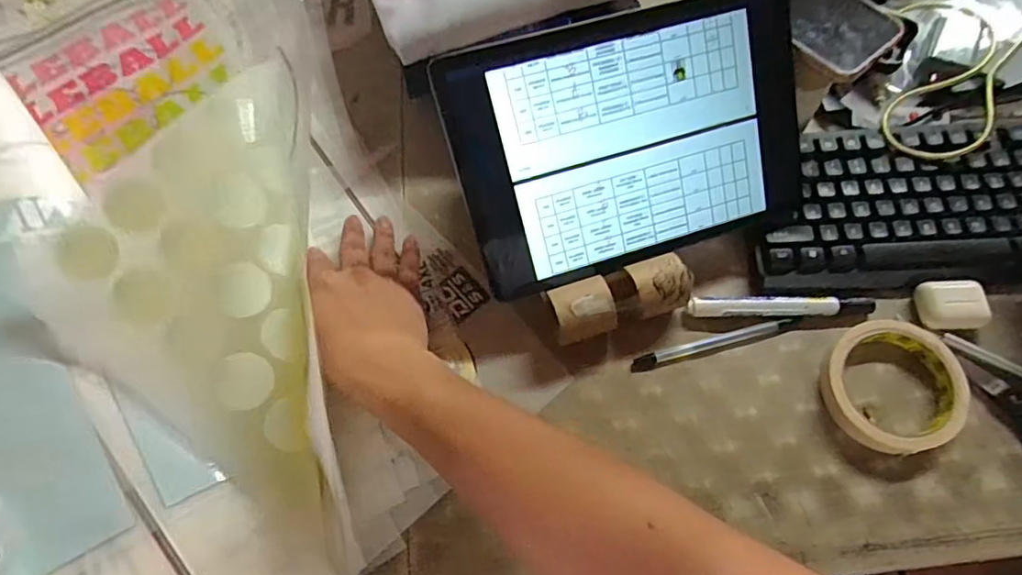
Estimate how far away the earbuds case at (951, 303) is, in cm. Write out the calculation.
Edges: (914, 308), (989, 304)
Physical size ≈ 5.7 cm
Size in pixels = √((989 - 914)² + (308 - 304)²) = 75 px
Focal length ≈ 580 px
Depth = focal length × physical size / size in pixels = 580 × 5.7 / 75 = 44.1 cm
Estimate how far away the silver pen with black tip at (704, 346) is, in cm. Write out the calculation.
Edges: (630, 367), (799, 321)
Physical size ≈ 13.4 cm
Size in pixels = √((799 - 630)² + (367 - 321)²) = 175 px
Depth = focal length × physical size / size in pixels = 580 × 13.4 / 175 = 44.4 cm
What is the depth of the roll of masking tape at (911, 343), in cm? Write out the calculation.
Edges: (818, 389), (970, 389)
Physical size ≈ 10.9 cm
Size in pixels = 970 - 818 = 152 px
Depth = focal length × physical size / size in pixels = 580 × 10.9 / 152 = 41.6 cm
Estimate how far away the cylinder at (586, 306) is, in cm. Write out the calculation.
Edges: (556, 319), (614, 301)
Physical size ≈ 4.5 cm
Size in pixels = √((614 - 556)² + (319 - 301)²) = 61 px
Depth = focal length × physical size / size in pixels = 580 × 4.5 / 61 = 42.8 cm
